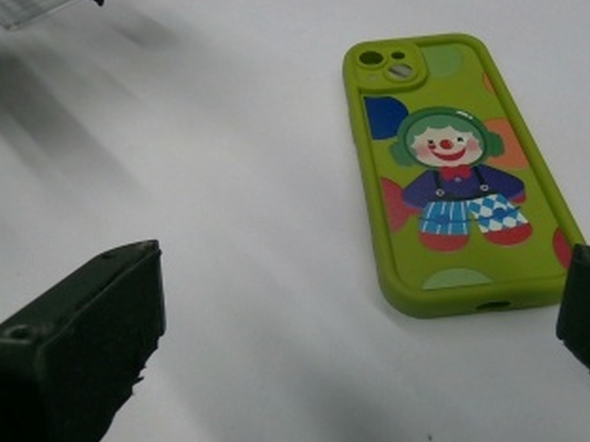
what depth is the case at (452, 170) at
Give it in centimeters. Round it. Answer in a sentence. The distance from the camera to the case at (452, 170) is 17 centimeters.
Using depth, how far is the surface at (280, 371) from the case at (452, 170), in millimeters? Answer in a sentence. As the crow flies, the surface at (280, 371) to the case at (452, 170) is 104 millimeters.
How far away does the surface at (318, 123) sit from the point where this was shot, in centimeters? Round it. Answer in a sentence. The distance between the lens and the surface at (318, 123) is 21 centimeters.
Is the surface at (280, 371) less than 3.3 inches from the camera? No
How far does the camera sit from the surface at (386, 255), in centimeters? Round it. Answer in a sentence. The camera sees the surface at (386, 255) at a depth of 15 centimeters.
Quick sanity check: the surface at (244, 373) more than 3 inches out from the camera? Yes
